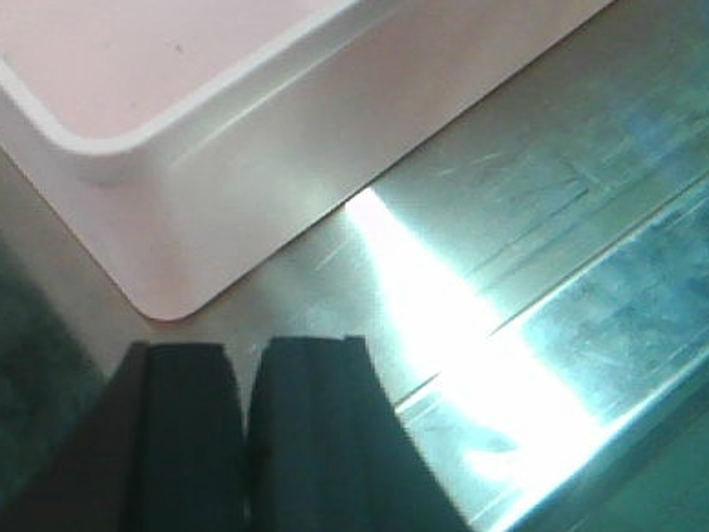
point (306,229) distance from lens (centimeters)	27.6
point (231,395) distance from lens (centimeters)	10.3
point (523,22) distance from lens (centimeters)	27.6
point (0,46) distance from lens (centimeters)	30.0
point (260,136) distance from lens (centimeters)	20.3
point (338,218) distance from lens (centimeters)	27.9
